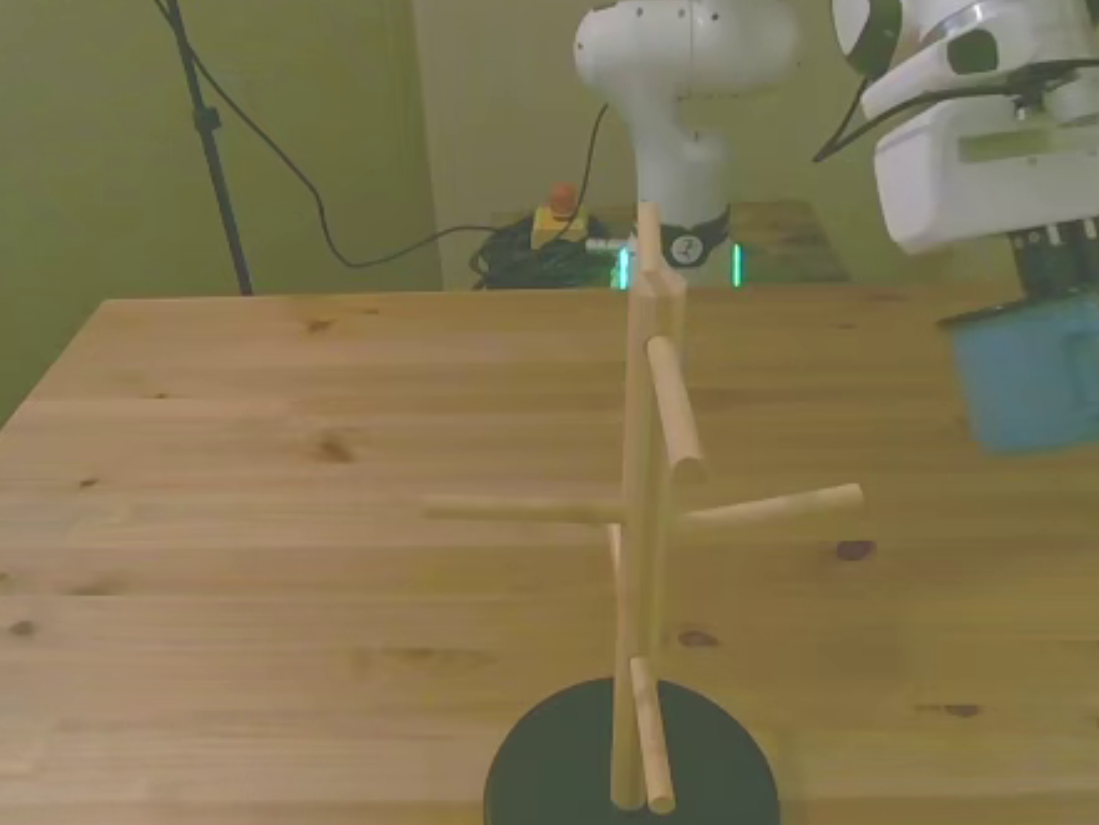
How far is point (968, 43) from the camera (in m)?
0.514
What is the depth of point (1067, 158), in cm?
54.2
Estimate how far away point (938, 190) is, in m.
0.508
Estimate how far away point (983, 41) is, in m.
0.517
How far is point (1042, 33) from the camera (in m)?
0.520
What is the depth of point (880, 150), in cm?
54.0
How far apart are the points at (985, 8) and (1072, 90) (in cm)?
6.5
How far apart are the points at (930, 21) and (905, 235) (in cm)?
13.3
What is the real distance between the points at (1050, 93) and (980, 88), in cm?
4.5
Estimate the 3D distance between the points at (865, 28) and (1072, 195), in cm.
16.8
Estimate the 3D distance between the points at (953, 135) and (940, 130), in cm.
1.3
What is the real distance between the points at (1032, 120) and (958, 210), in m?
0.082
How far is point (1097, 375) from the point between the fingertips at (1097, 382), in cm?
1.3
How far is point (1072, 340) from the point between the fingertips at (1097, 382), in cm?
2.9
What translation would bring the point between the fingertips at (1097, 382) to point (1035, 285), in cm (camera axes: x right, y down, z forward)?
-3.2, -5.5, 0.6
